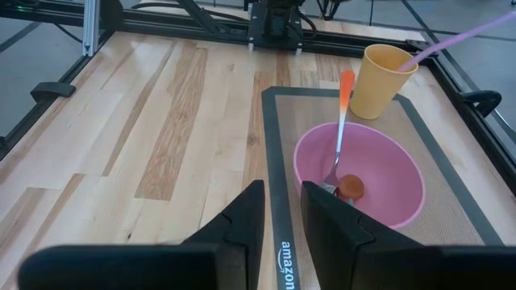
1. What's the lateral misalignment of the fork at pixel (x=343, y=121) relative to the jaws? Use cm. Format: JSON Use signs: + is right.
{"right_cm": 9.8}
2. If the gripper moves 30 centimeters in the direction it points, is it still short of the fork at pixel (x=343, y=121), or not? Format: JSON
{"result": false}
